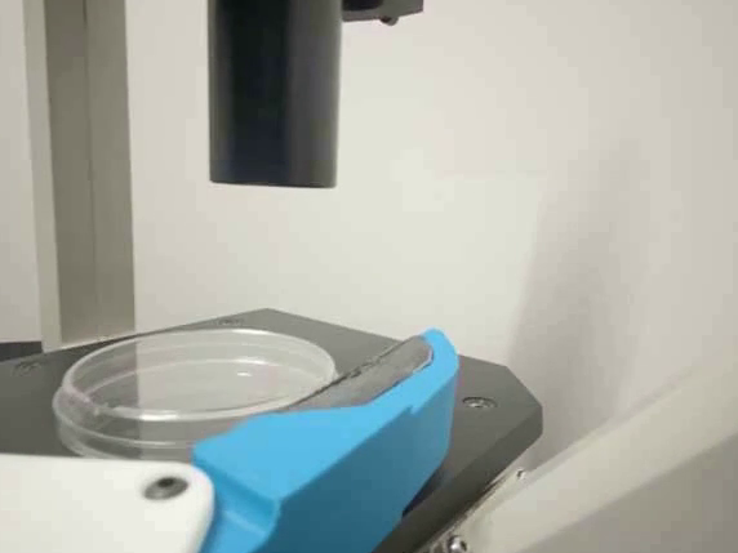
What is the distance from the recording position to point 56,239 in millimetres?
289

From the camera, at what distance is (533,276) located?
43.3 cm

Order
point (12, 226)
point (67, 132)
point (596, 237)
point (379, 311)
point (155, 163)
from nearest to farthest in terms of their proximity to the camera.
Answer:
point (67, 132) → point (596, 237) → point (379, 311) → point (155, 163) → point (12, 226)

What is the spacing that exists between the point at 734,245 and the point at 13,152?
1.119 meters

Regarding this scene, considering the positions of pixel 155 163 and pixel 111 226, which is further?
pixel 155 163

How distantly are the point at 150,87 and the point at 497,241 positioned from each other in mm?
434

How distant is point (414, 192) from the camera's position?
0.478 metres

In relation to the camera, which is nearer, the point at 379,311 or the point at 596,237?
the point at 596,237

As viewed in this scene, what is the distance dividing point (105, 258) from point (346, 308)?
0.259 metres

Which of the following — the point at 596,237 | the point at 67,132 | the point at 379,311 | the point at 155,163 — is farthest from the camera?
the point at 155,163

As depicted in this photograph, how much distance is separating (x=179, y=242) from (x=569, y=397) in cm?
44.9

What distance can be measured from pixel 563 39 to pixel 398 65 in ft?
0.434

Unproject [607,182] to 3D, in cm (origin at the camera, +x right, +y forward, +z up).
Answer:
(16.4, 39.0, 6.5)

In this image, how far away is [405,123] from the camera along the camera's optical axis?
47.0 centimetres

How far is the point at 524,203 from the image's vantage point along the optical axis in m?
0.427

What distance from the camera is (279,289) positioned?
1.886ft

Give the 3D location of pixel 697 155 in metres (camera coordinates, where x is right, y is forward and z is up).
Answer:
(0.206, 0.356, 0.076)

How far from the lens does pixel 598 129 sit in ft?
1.267

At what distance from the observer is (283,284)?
572mm

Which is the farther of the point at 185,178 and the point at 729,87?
the point at 185,178

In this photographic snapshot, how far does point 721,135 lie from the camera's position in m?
0.347

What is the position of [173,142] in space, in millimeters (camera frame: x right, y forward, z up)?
(-217, 631, 149)

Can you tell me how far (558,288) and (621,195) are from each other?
0.080 meters
